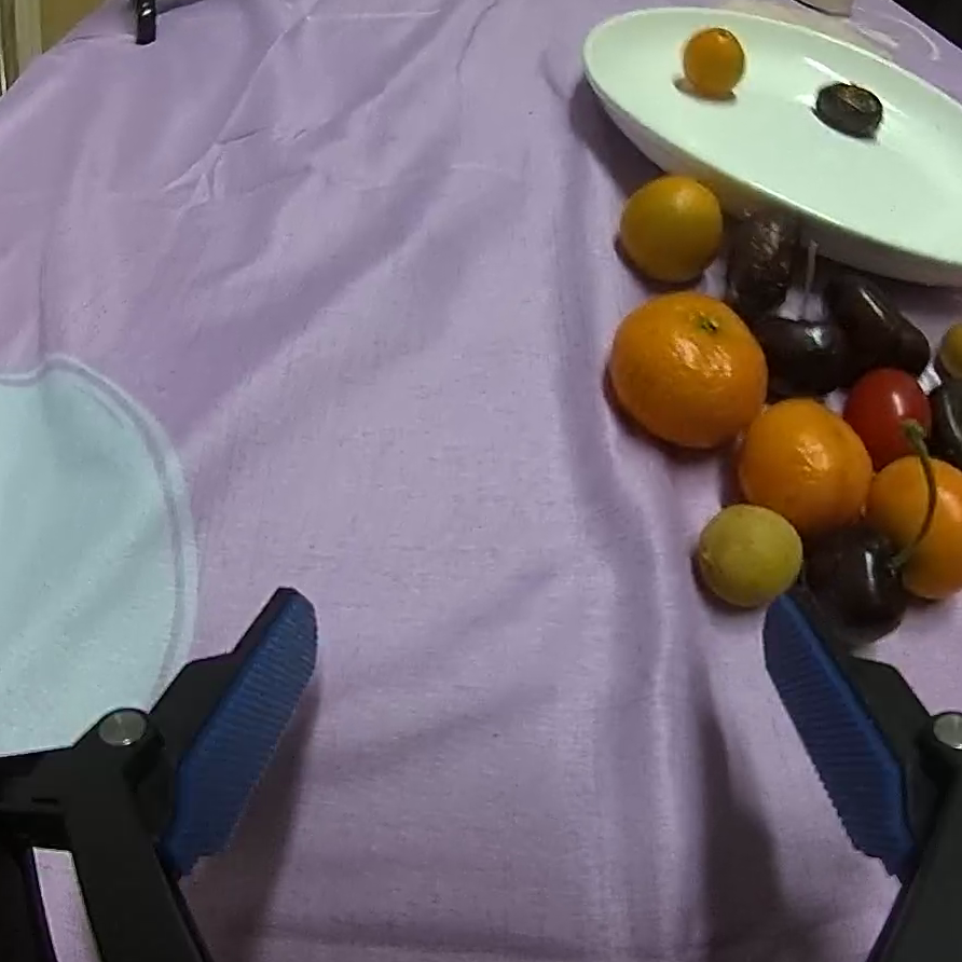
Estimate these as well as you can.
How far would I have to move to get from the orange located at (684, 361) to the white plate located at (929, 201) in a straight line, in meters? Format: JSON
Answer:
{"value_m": 0.230}
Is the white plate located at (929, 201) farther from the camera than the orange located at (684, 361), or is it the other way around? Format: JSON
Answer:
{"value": "white plate"}
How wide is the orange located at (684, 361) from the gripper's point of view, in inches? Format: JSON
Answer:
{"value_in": 1.7}
